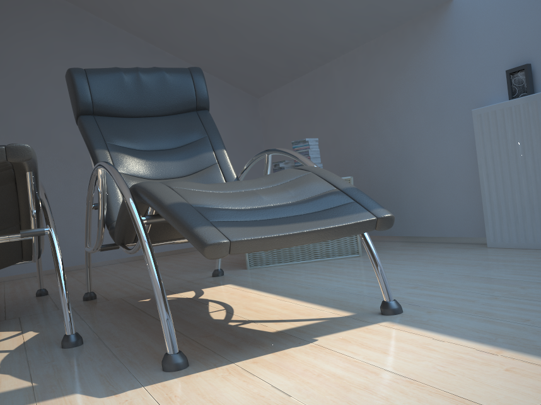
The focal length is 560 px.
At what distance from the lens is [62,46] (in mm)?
5163

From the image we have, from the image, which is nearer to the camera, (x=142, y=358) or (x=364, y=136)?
(x=142, y=358)

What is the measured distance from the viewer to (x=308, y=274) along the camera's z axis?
9.91 ft

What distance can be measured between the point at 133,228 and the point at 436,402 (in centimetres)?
149

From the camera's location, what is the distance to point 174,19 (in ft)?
15.9

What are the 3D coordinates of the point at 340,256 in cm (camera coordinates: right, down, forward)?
(44, 34, 354)

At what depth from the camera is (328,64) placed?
4698mm

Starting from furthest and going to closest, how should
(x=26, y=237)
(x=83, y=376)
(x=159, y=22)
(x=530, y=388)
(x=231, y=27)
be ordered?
(x=159, y=22) → (x=231, y=27) → (x=26, y=237) → (x=83, y=376) → (x=530, y=388)

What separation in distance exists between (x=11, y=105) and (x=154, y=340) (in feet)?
12.4

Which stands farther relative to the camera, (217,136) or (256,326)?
(217,136)

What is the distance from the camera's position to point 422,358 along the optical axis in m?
1.38

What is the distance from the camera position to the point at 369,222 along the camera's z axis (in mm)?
1671

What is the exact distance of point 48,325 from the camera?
249 centimetres

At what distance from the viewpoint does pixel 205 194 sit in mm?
1781

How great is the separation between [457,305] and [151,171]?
5.25ft

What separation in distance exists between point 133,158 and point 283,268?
3.82 feet

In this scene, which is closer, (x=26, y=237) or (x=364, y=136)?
(x=26, y=237)

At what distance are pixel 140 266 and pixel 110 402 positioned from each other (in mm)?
3399

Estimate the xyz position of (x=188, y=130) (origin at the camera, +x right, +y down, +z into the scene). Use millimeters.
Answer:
(-438, -386, 3018)

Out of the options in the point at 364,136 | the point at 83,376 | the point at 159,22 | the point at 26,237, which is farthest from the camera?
the point at 159,22

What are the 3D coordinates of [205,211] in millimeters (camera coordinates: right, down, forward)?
(-189, 26, 1639)

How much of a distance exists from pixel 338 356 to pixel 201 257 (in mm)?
3456

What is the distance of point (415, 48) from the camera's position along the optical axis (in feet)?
12.2
